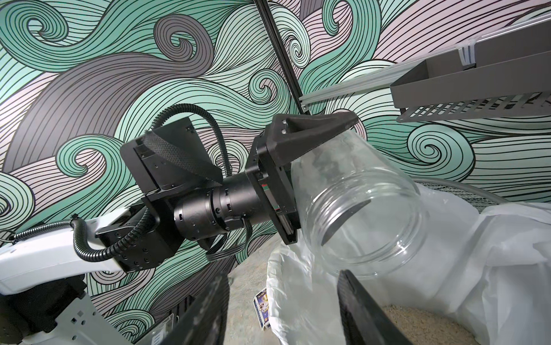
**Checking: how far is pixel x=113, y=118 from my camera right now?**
56.3 cm

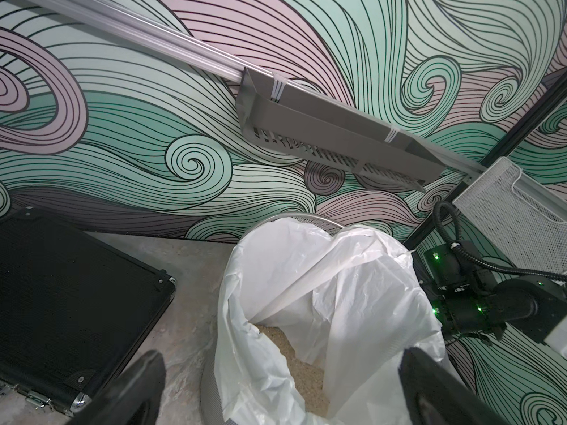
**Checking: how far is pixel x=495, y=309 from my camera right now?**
32.9 cm

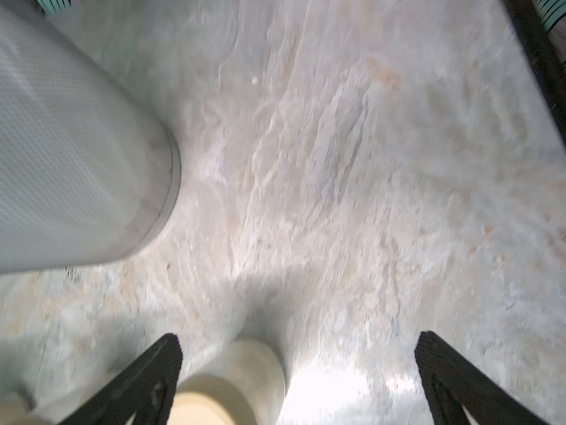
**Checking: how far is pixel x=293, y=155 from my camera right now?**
30.2 cm

